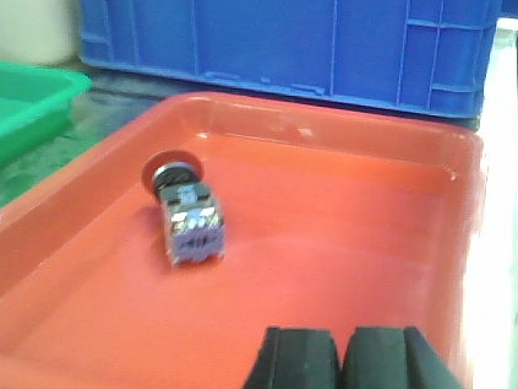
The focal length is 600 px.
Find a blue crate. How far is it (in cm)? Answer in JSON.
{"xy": [370, 21], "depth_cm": 53.9}
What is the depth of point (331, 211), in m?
0.392
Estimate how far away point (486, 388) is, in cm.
27.0
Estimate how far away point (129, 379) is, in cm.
26.7
